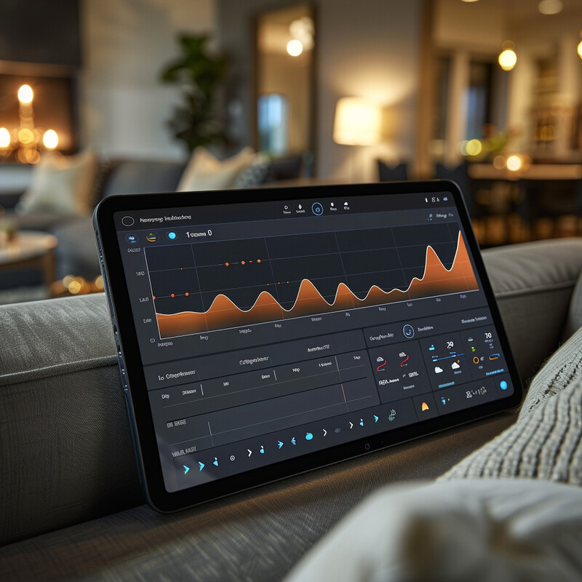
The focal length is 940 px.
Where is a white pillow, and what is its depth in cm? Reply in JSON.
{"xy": [213, 170], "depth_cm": 483.1}
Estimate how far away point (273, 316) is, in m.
2.395
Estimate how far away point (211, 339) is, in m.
2.363
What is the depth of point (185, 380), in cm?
234.3
